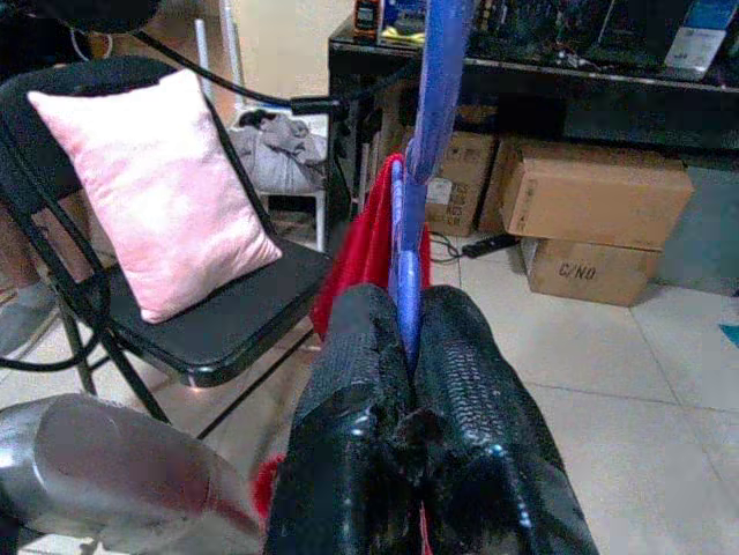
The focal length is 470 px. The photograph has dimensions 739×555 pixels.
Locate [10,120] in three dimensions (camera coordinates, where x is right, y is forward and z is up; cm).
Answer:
(-54.4, 70.5, 23.1)

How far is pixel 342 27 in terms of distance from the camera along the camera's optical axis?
3.900ft

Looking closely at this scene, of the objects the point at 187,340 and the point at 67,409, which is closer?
the point at 67,409

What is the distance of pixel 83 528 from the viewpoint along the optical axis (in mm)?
304

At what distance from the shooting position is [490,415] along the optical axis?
60mm

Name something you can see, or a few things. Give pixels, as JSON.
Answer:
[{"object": "purple wire", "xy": [413, 198]}]

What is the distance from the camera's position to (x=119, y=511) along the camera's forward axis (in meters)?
0.310

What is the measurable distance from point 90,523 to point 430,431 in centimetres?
33.8

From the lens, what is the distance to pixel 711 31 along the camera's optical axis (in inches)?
42.71

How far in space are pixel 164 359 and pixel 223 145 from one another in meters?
0.404

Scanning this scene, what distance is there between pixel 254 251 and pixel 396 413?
84.9 centimetres

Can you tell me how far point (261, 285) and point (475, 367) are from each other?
0.830 m

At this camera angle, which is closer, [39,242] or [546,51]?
[39,242]

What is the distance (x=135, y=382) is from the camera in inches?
31.22

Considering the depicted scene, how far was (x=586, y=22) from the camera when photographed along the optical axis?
40.68 inches

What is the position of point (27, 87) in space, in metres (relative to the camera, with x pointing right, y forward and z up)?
(-0.523, 0.710, 0.284)

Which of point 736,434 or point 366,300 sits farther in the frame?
point 736,434

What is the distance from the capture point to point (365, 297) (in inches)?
3.19
